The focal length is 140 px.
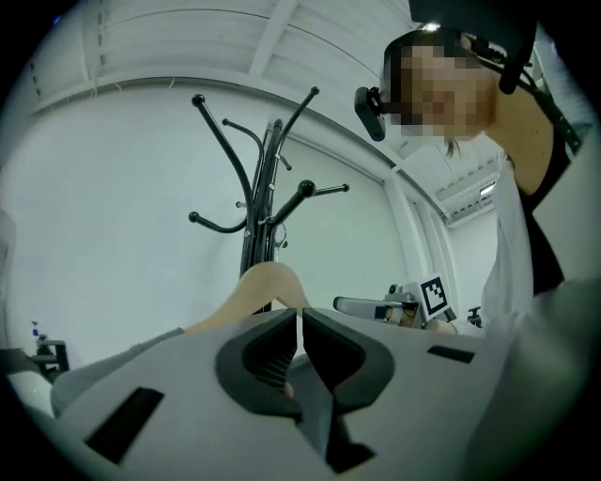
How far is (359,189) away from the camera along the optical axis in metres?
1.392

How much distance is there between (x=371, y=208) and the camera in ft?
4.494

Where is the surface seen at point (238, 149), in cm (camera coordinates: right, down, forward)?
(-35.6, -51.4, 69.6)

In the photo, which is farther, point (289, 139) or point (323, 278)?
point (289, 139)

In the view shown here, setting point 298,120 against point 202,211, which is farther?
point 298,120

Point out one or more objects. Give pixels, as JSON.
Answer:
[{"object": "hanger", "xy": [268, 281]}]

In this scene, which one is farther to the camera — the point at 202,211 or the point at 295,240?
the point at 295,240

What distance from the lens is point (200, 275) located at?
411 millimetres

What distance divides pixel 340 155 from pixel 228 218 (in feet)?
4.646

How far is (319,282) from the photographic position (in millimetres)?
806

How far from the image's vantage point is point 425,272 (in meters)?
1.172

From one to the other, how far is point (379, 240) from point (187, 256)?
140.5cm

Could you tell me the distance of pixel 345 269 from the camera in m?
0.925

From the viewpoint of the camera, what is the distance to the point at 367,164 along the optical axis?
1.514m

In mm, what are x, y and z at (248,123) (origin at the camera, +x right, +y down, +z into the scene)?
(-373, -822, 805)

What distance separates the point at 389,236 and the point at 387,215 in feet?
0.962

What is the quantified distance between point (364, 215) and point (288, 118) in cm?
113.3

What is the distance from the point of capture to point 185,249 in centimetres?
41.9
